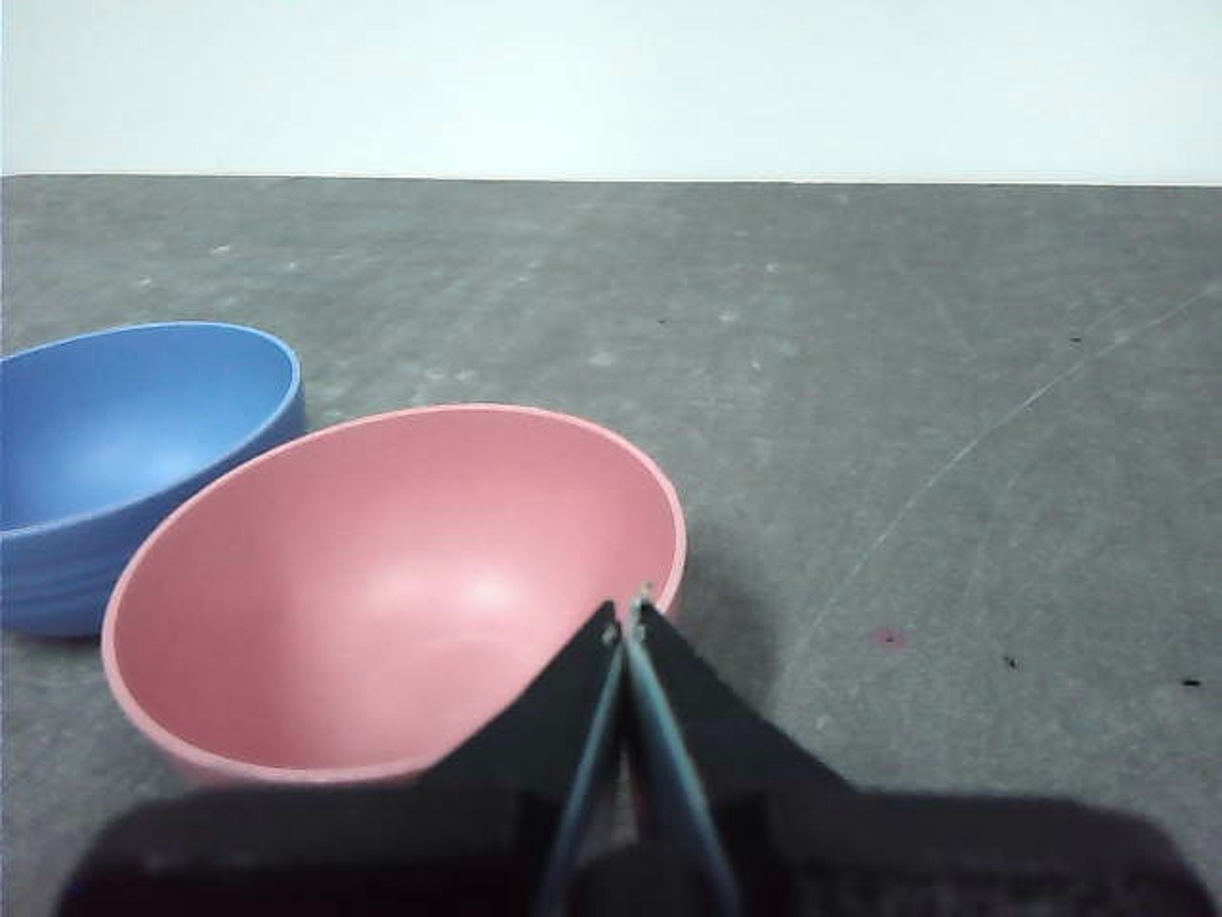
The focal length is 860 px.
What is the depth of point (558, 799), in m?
0.077
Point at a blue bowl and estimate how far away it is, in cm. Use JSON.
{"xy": [121, 419], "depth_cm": 37.2}
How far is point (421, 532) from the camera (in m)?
0.301
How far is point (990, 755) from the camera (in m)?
0.255
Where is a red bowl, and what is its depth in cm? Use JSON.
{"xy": [354, 597], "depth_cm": 29.0}
